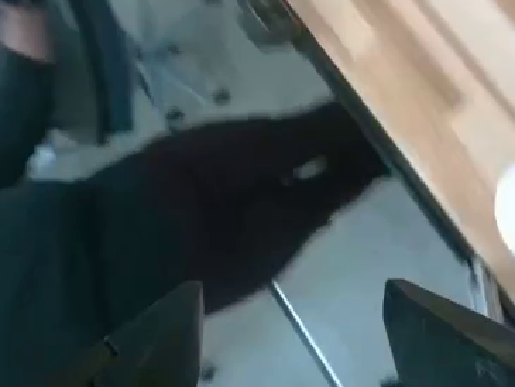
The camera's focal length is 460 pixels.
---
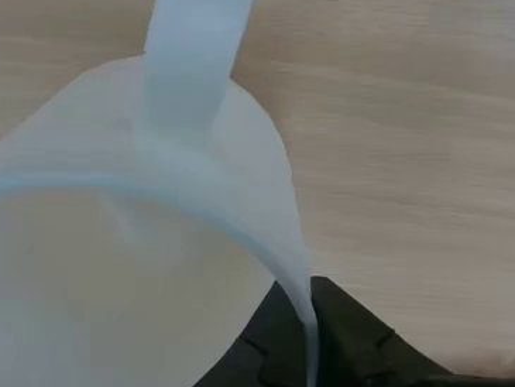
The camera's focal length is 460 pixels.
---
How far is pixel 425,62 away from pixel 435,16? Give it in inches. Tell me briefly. My estimate is 0.6 inches.
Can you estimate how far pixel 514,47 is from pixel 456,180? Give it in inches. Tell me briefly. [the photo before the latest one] Straight line: 4.7 inches.
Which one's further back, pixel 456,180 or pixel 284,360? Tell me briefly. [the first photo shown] It's pixel 284,360.
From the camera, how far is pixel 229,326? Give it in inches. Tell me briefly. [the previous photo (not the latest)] Approximately 91.6 inches.
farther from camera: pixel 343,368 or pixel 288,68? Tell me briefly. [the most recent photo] Looks like pixel 288,68.
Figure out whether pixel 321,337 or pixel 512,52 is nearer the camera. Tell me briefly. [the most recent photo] Pixel 321,337, I think.
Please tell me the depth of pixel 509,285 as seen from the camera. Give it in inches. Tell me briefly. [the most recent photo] Close to 9.4 inches.
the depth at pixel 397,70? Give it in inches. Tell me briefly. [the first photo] I'd estimate 16.8 inches.
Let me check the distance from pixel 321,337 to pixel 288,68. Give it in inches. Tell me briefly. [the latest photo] Approximately 4.7 inches.
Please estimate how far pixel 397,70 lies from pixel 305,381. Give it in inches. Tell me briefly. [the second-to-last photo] Roughly 72.6 inches in a straight line.
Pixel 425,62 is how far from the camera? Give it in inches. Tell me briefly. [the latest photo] Roughly 6.8 inches.
